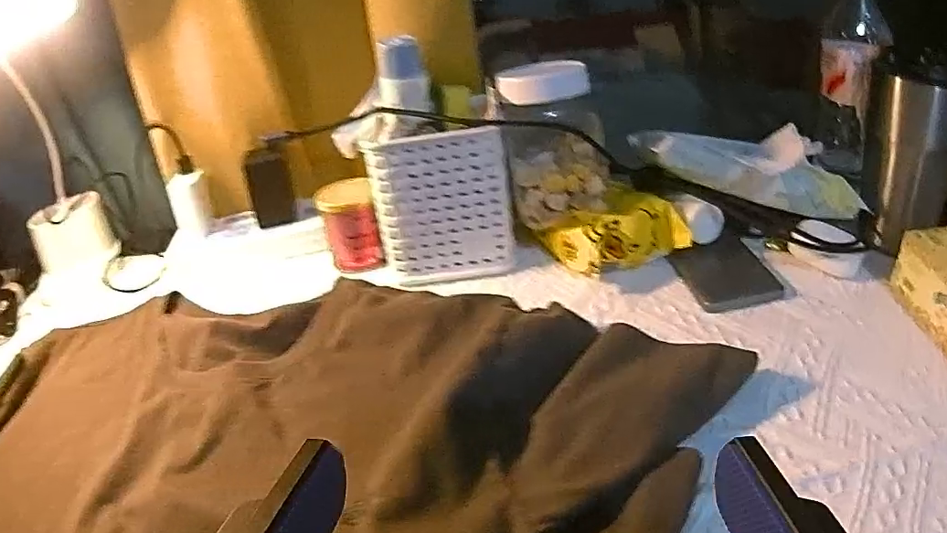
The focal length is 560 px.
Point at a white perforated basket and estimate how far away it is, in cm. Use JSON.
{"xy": [442, 197], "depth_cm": 38.1}
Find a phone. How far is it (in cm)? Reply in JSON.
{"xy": [727, 276], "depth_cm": 37.9}
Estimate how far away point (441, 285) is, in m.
0.412
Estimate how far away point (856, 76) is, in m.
0.388
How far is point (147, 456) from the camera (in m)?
0.266
